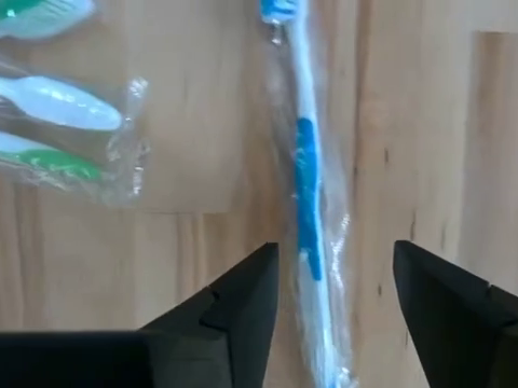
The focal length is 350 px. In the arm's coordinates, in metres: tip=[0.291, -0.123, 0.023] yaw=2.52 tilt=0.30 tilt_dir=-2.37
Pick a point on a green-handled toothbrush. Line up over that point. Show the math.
Green-handled toothbrush: at (25, 19)
Going straight down, the gripper lands at: (331, 234)
Error right in the image ≈ -0.105 m
Error up in the image ≈ 0.076 m
Image right, in the arm's axes = (cos(yaw), sin(yaw)) = (cos(2.52), sin(2.52)) = (-0.813, 0.582)
Image up, in the arm's axes = (-sin(yaw), cos(yaw)) = (-0.582, -0.813)
Move = error right × image right + error up × image up = -0.105 × (-0.813, 0.582) + 0.076 × (-0.582, -0.813) = (0.041, -0.123) m
New position = tip + move = (0.291, -0.123) + (0.041, -0.123) = (0.332, -0.246) m
Length of the move = √(0.041² + (-0.123)²) = 0.130 m
Lined up to begin with (within 0.02 m)? 0.130 ≥ 0.02, so no
